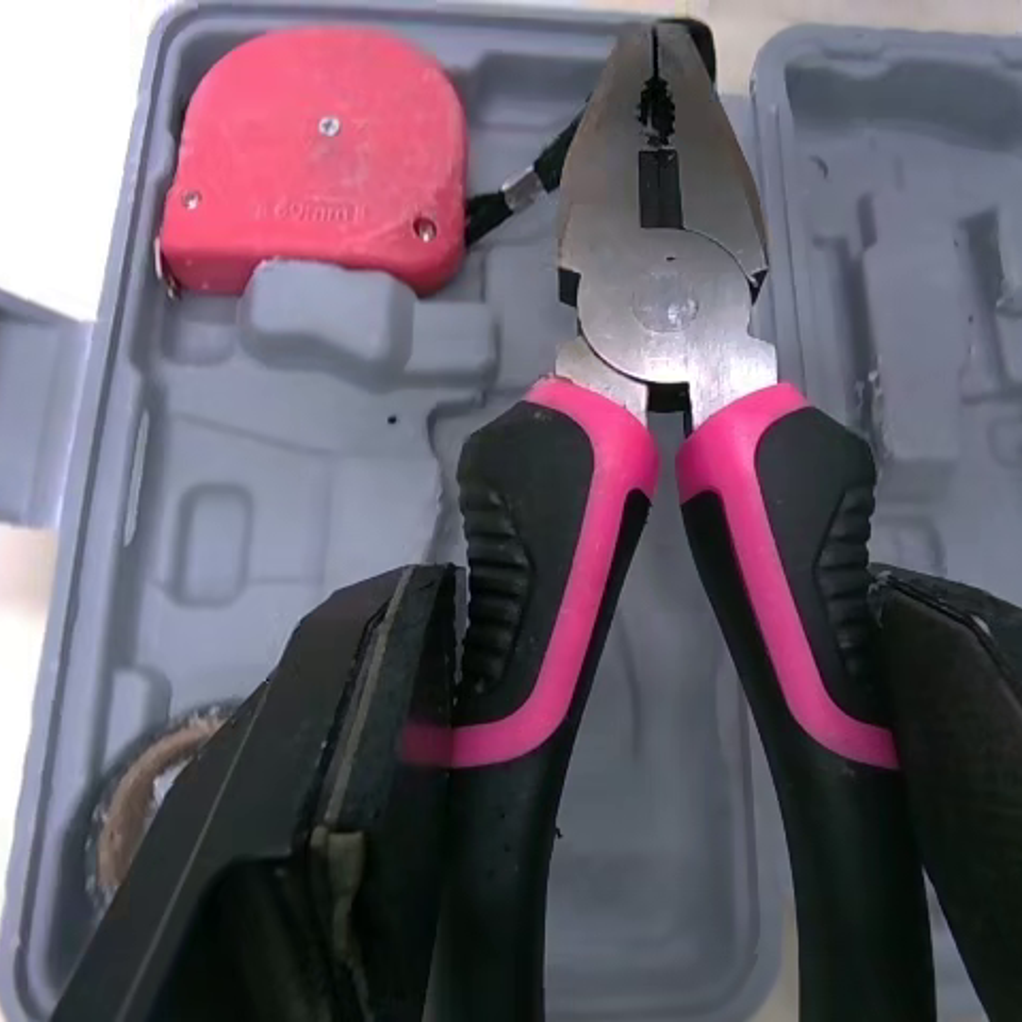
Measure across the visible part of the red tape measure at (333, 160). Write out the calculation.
Physical size ≈ 5.6 cm
Edge pixels: (177, 160), (465, 160)
Size in pixels = 465 - 177 = 288 px
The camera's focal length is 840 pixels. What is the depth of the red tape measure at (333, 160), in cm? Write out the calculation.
Distance from the camera = focal length * physical size / size in pixels = 840 * 5.6 / 288 = 16.3 cm
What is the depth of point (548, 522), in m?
0.085
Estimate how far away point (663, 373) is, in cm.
9.9
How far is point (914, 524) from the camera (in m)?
0.170
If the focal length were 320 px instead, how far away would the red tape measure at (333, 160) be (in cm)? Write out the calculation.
Distance from the camera = focal length * physical size / size in pixels = 320 * 5.6 / 288 = 6.2 cm
